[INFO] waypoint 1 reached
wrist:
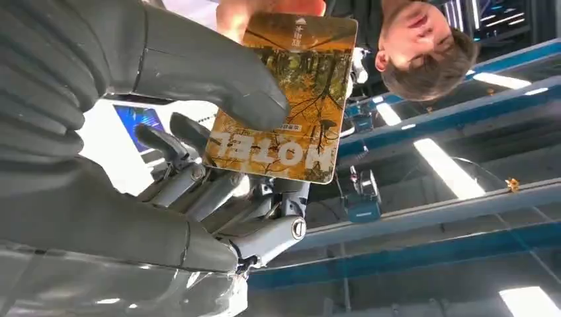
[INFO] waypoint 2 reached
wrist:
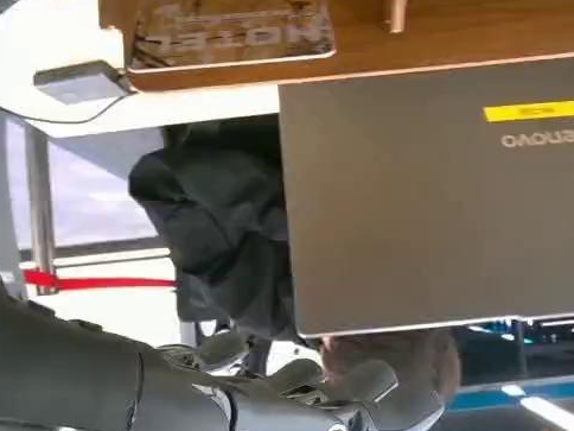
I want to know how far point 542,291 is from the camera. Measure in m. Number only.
0.3

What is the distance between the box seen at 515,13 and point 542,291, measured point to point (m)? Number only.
0.2

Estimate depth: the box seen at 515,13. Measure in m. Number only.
0.2

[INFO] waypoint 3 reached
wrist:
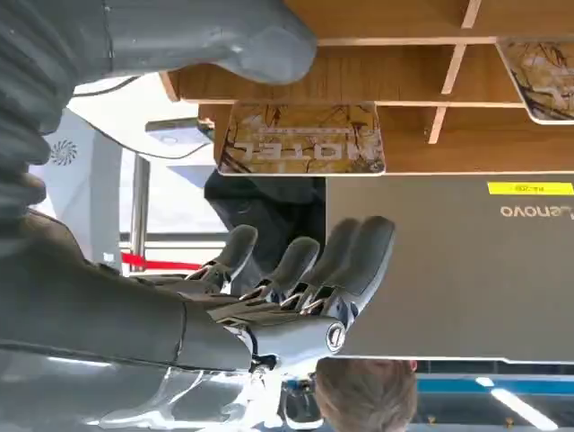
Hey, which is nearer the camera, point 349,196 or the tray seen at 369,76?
tray seen at 369,76

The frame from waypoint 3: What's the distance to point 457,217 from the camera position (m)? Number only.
0.3

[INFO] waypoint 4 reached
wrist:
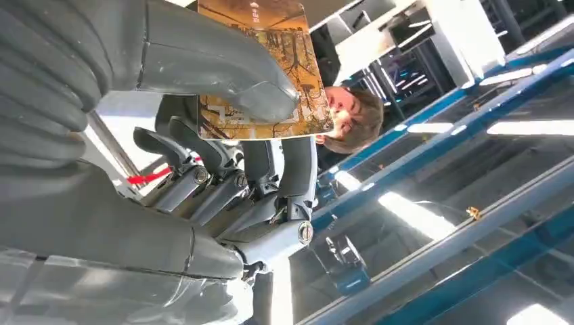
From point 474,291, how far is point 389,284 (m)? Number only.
0.6

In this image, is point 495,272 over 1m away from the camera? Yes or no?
Yes

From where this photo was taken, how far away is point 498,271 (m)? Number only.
2.0

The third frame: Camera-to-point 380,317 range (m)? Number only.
0.3

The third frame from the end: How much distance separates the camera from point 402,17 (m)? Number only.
0.2

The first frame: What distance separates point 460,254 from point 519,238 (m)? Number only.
0.4

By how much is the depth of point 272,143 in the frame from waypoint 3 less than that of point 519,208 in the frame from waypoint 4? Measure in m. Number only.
2.1

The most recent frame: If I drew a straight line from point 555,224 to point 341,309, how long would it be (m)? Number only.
1.6

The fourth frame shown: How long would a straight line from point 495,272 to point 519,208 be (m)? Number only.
0.6

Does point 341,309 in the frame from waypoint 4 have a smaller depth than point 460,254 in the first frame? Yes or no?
No

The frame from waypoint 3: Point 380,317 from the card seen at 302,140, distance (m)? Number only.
0.2

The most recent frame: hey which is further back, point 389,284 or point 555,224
point 389,284

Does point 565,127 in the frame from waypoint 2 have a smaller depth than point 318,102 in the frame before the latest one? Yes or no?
No

